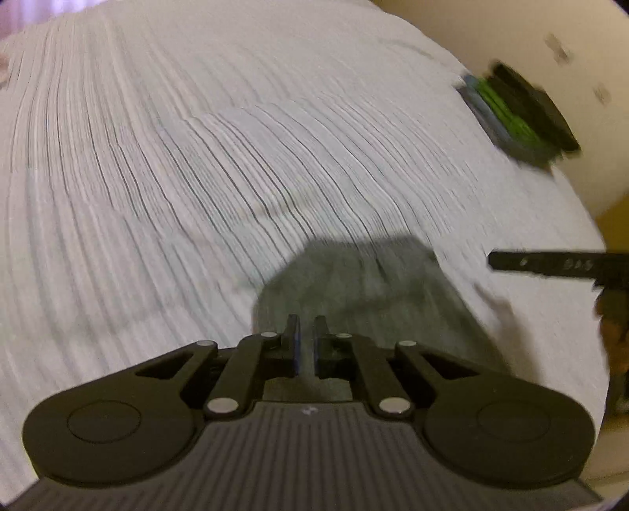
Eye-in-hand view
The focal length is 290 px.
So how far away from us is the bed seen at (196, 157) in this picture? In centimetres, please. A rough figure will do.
That's 29 centimetres.
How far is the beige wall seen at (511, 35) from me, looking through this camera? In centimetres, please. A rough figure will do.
Maybe 99 centimetres.
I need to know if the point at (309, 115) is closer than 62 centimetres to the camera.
Yes.
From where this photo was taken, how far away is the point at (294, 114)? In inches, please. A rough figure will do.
Its depth is about 15 inches.
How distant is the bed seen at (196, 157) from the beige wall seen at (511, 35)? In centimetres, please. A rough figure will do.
177 centimetres or so.
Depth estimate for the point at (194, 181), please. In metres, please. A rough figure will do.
I'd say 0.28 metres.
